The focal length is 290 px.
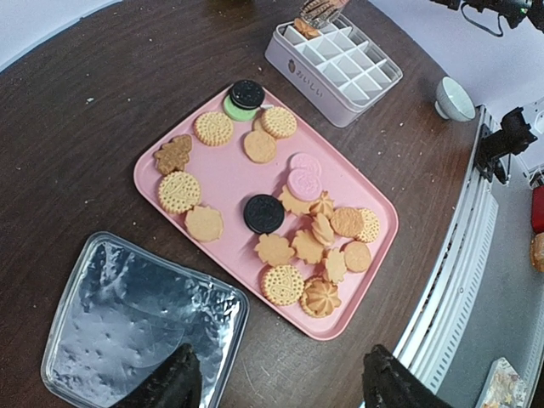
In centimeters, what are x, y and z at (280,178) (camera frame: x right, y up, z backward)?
(0.0, 4.3, -35.4)

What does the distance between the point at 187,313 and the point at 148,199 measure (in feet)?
0.411

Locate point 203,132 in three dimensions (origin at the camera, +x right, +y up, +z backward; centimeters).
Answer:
(-9.1, 9.6, -32.4)

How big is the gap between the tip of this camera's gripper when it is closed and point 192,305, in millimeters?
209

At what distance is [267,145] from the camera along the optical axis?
0.351m

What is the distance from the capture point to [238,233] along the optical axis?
31.4 centimetres

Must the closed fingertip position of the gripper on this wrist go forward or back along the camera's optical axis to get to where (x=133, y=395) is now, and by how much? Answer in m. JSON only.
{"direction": "back", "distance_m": 0.036}

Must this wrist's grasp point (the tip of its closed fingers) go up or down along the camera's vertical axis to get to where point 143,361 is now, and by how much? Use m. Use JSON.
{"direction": "down", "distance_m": 0.098}

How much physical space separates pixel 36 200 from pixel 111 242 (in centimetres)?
11.1

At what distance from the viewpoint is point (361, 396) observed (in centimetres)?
30.7

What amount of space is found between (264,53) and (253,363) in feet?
1.448

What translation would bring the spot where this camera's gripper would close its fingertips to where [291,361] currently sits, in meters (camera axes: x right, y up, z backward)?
(0.012, -0.115, -0.201)

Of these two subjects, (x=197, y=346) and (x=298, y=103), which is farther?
(x=298, y=103)

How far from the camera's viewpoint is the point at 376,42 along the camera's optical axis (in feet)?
1.803

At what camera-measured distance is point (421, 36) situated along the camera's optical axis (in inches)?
24.68

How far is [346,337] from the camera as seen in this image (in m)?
0.325

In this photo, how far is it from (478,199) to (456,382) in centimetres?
36.9

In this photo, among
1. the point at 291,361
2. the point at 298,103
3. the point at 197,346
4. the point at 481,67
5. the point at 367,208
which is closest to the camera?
the point at 197,346

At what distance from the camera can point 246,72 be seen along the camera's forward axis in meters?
0.391

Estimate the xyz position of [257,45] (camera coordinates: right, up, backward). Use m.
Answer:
(-0.037, 0.276, -0.417)

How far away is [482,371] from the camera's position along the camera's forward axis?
0.388 metres

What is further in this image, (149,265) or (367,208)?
(367,208)

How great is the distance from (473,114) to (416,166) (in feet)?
0.763

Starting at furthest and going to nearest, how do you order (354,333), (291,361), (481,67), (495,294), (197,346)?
(481,67) > (495,294) > (354,333) > (291,361) > (197,346)

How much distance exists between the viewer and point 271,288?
0.982 feet

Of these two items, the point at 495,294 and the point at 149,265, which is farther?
the point at 495,294

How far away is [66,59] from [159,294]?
1.187 ft
